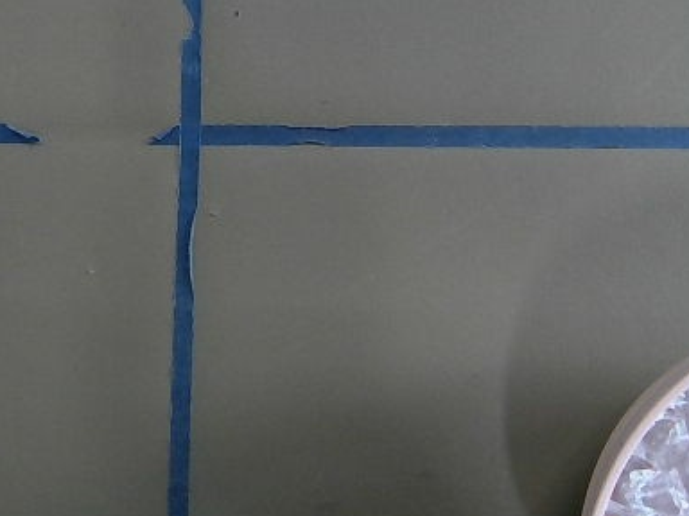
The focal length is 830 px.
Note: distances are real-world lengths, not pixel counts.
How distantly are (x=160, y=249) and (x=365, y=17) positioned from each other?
0.478 feet

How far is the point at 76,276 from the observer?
394 mm

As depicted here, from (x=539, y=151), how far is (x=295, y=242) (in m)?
0.119

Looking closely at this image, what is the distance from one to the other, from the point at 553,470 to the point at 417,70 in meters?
0.191

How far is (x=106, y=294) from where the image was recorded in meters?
0.393

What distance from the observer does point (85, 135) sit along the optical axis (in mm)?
390

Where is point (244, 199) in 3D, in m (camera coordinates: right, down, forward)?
(-0.047, -0.027, 0.387)

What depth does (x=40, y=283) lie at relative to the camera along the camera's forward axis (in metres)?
0.395

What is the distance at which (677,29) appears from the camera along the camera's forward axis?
0.372 metres

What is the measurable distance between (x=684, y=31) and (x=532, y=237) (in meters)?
0.115

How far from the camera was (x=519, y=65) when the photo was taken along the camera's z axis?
1.236 feet

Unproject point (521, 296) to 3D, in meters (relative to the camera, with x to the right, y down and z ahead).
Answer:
(0.080, 0.017, 0.381)

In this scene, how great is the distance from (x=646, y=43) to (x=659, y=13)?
1.5cm

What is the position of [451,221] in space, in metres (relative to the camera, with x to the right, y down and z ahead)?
(0.049, -0.017, 0.382)

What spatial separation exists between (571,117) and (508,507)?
179 mm

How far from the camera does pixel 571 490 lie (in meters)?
0.384

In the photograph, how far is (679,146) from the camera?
37.4 cm

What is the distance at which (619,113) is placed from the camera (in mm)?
375
